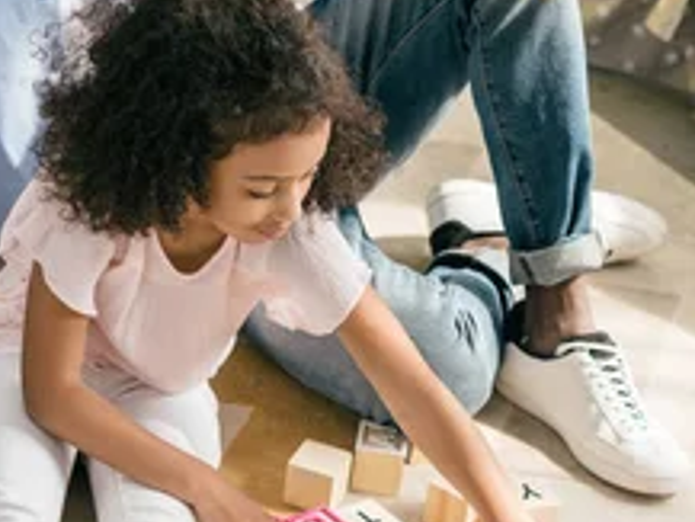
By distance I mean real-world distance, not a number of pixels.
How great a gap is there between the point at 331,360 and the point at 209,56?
0.53m

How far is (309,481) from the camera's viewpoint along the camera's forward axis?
2.03 m

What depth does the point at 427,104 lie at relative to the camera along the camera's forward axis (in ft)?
7.23

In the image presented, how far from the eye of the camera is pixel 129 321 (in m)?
1.88

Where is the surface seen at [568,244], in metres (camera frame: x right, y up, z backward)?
(0.21, 0.01, -2.20)

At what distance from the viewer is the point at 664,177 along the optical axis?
8.93ft

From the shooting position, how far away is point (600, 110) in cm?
288

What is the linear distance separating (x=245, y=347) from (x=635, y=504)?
42cm

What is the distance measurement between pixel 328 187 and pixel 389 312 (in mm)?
143

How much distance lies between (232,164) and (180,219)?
2.8 inches

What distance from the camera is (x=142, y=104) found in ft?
5.59

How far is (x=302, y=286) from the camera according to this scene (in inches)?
72.3

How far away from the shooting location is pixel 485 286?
2.26 metres

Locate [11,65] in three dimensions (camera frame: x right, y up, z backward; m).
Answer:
(-0.32, 0.18, -2.22)

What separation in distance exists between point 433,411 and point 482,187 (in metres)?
0.68

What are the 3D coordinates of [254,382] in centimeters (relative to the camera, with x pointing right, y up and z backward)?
(-9, -12, -222)

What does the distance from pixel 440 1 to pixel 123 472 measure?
0.56 meters

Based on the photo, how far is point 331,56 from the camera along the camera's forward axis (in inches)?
69.3

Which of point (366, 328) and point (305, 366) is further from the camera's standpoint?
point (305, 366)

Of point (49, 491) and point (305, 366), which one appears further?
point (305, 366)
